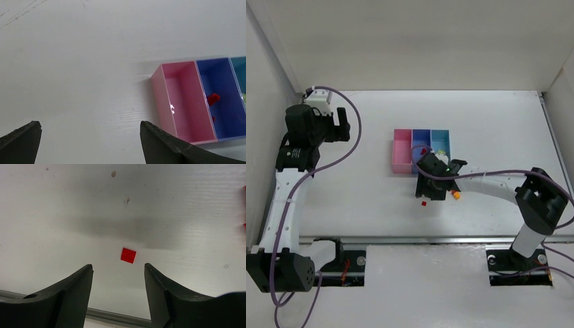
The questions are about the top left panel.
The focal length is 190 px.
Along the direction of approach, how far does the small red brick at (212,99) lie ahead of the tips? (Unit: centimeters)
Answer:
19.0
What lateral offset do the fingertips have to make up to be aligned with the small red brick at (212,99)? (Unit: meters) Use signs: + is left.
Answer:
-0.263
